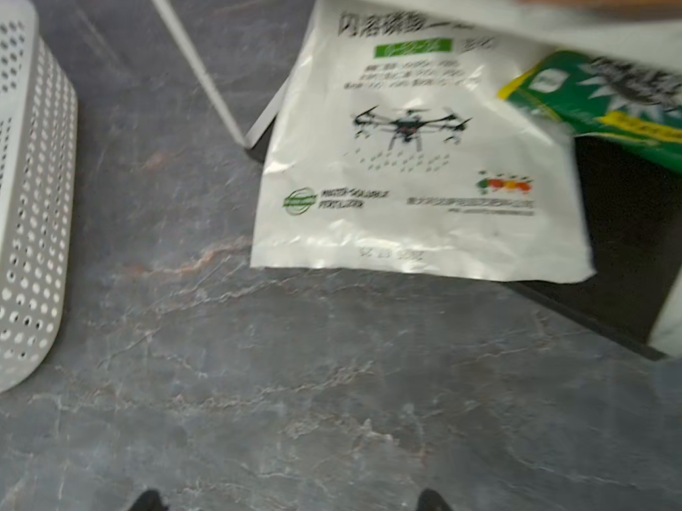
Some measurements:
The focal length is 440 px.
Q: Depth reading at the flat white drone-print fertilizer pouch at pixel [416, 142], in millimetres?
A: Relative to the camera, the flat white drone-print fertilizer pouch at pixel [416, 142] sits at a depth of 303 mm.
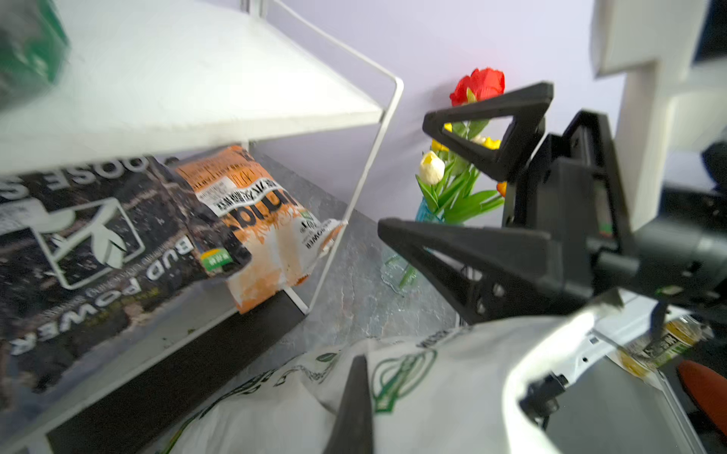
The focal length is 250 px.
Q: Depth reading at the small white two-board shelf at pixel [220, 102], in millimetres?
A: Relative to the camera, the small white two-board shelf at pixel [220, 102] sits at a depth of 131 mm.
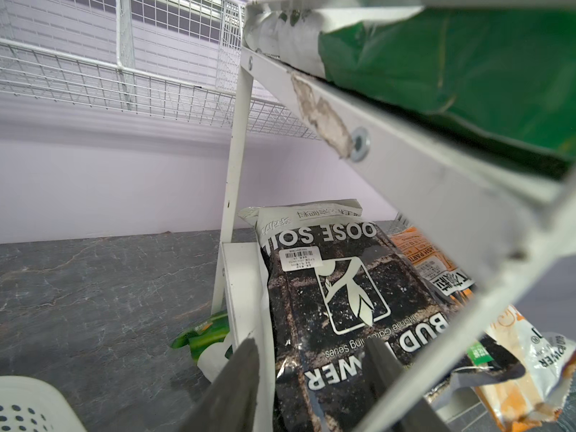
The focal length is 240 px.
Q: Depth reading at the black soil bag at pixel [333, 291], in millimetres?
A: Relative to the camera, the black soil bag at pixel [333, 291] sits at a depth of 189 mm.
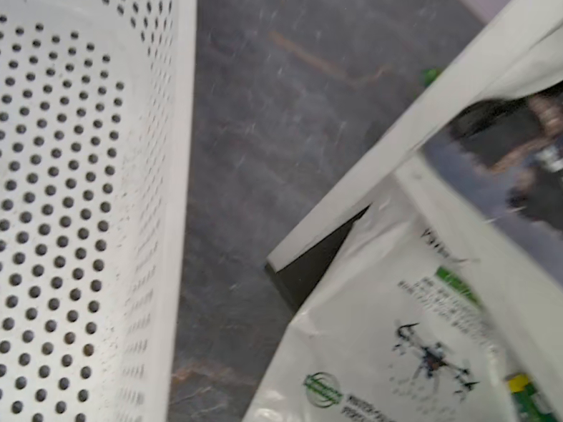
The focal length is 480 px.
Q: Depth reading at the white bag at pixel [399, 367], in millimetres?
A: Relative to the camera, the white bag at pixel [399, 367] sits at a depth of 308 mm.
